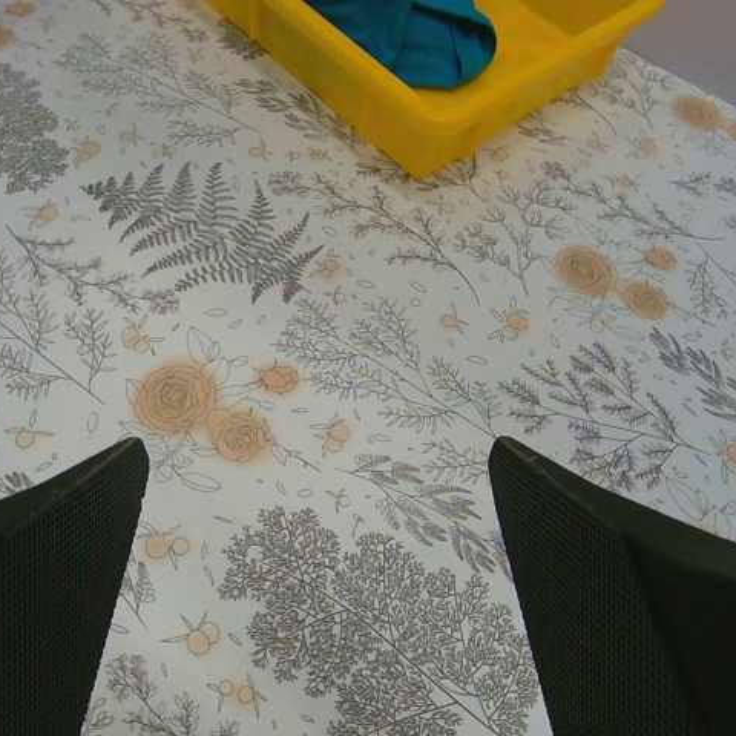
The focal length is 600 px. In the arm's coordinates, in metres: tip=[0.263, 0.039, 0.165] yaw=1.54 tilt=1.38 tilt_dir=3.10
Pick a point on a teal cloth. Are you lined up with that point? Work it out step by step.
Teal cloth: pixel (433, 42)
Spot straight below the gripper: (291, 574)
Error right in the picture: about 0.090 m
Error up in the picture: about 0.371 m
Picture right, in the arm's axes = (cos(yaw), sin(yaw)) = (cos(1.54), sin(1.54)) = (0.031, 1.000)
Picture up, in the arm's axes = (-sin(yaw), cos(yaw)) = (-1.000, 0.031)
Move = error right * picture right + error up * picture up = 0.090 * (0.031, 1.000) + 0.371 * (-1.000, 0.031) = (-0.368, 0.102) m
Goal = tip + move = (0.263, 0.039) + (-0.368, 0.102) = (-0.105, 0.141) m
Length of the move = sqrt((-0.368)^2 + 0.102^2) = 0.382 m
Lined up (within 0.02 m)? 0.382 >= 0.02, so no
